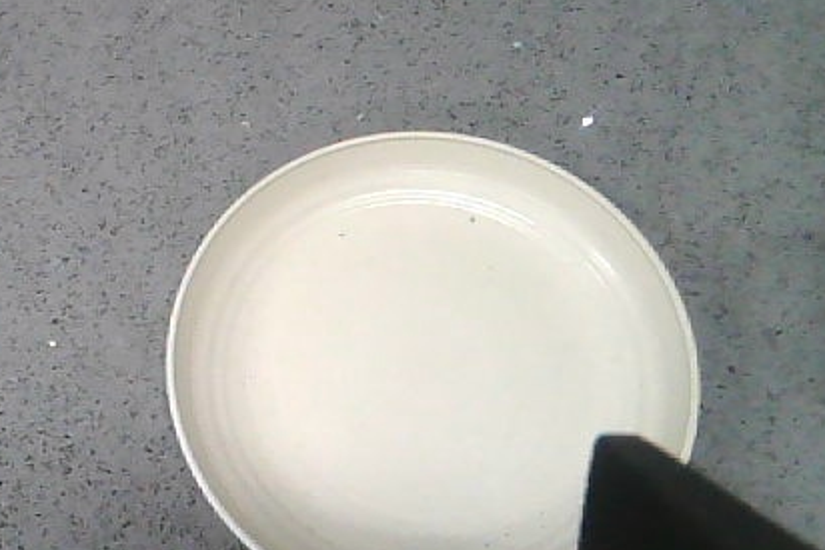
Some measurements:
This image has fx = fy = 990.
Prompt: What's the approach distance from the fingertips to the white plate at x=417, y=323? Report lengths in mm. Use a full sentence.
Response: The white plate at x=417, y=323 lies ahead of the gripper tips, along the gripper axis, by 254 millimetres.

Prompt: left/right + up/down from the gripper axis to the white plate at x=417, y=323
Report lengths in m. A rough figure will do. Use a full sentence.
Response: To center the white plate at x=417, y=323 on the tool axis, the gripper moves 0.06 metres to the right and 0.10 metres down.

